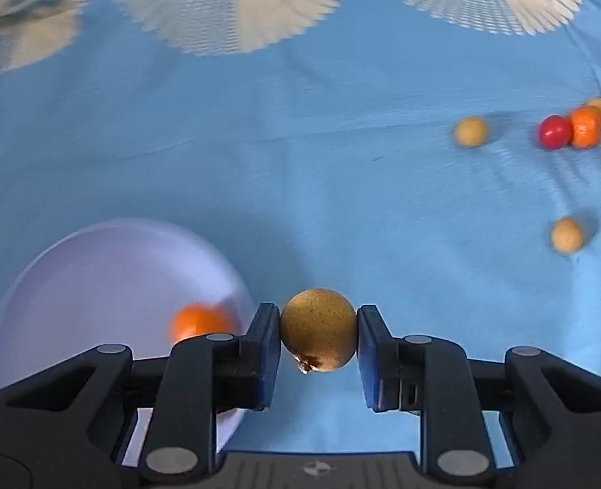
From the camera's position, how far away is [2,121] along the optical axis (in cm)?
41.6

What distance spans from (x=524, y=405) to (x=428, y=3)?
48.1cm

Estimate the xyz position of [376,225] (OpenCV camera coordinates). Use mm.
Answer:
(55, -14, 358)

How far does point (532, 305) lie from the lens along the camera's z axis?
12.58 inches

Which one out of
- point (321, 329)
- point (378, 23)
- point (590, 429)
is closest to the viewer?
point (590, 429)

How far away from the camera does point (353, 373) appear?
0.308m

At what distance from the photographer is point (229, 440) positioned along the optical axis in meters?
0.293

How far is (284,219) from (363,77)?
15.6 cm

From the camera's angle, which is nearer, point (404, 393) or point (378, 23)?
point (404, 393)

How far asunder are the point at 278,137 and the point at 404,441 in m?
0.250

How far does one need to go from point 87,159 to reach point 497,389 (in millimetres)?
391

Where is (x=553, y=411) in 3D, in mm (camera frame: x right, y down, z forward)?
(41, 28, 70)

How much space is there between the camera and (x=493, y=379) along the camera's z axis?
0.094m

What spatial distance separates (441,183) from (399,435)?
0.191 metres

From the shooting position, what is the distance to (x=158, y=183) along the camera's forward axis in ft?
1.259

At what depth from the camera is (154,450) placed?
66 mm

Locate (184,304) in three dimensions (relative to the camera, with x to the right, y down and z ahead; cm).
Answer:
(-7.8, 4.1, 32.9)

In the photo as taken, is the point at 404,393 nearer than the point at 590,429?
No

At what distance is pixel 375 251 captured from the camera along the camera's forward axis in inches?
13.73

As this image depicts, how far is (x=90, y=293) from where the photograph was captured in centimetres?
33.5

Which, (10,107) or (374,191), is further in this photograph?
(10,107)

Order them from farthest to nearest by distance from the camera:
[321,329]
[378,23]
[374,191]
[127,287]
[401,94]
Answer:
1. [378,23]
2. [401,94]
3. [374,191]
4. [127,287]
5. [321,329]

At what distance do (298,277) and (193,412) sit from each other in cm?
26.8
